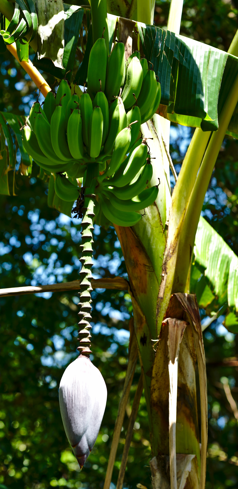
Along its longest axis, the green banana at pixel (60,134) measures 0.15 m.
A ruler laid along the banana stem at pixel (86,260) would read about 0.41 m.
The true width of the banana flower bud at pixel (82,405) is 0.09 m.
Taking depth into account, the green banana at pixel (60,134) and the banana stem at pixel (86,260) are 0.31 m apart.
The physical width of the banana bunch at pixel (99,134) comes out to 0.29 m.
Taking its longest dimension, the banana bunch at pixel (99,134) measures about 0.41 m.
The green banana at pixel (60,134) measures 0.03 m across.
